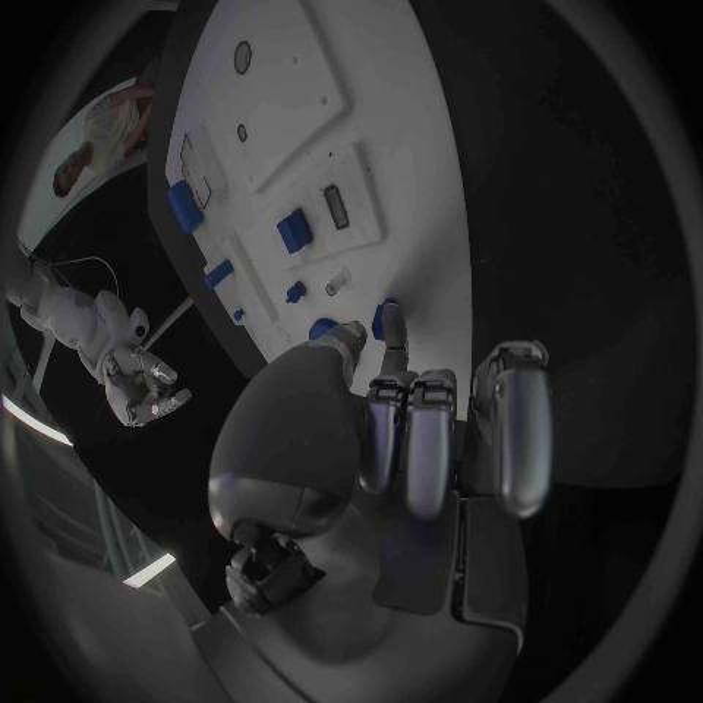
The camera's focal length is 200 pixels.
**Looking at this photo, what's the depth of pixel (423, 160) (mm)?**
83 mm

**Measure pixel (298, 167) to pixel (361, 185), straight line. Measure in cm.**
5.8 cm

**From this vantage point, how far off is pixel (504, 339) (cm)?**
12.2 cm

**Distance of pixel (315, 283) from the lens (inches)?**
7.3 in

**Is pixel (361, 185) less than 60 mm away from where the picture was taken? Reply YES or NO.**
NO

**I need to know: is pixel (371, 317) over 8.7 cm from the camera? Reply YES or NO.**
YES

